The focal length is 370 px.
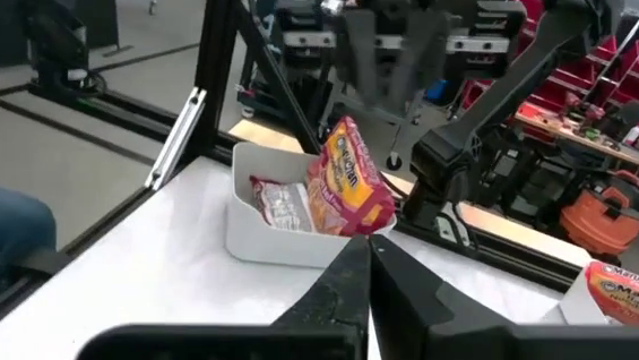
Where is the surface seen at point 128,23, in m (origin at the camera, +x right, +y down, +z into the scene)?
(-1.901, -1.558, 3.695)

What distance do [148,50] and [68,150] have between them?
6.133ft

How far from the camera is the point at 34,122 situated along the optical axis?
1900 millimetres

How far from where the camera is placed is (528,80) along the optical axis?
483mm

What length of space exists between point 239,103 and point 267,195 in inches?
97.84

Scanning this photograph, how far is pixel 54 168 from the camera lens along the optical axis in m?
1.660

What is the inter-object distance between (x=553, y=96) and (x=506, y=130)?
0.761 meters

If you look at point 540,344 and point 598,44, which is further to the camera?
point 598,44

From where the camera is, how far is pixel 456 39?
265mm

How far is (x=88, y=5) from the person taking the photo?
277.8 centimetres

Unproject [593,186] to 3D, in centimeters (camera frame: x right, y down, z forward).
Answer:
(194.6, 4.5, 252.0)

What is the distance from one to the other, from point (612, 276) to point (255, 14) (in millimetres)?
562

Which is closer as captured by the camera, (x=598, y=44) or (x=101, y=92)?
(x=598, y=44)

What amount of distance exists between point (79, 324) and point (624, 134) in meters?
3.699

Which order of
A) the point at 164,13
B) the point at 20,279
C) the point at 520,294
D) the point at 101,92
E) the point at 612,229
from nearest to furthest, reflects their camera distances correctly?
the point at 20,279, the point at 520,294, the point at 101,92, the point at 612,229, the point at 164,13

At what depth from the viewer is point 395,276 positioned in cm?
7.6

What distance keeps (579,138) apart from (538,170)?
0.354m

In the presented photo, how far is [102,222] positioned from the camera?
0.399m

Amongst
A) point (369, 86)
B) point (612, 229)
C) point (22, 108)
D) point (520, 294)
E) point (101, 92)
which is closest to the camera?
point (369, 86)

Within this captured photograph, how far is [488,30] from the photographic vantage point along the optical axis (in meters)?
0.258

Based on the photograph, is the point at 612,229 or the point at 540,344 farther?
the point at 612,229

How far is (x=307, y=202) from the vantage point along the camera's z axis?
0.476m

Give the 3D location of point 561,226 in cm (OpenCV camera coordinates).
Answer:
(176.4, 34.3, 258.9)
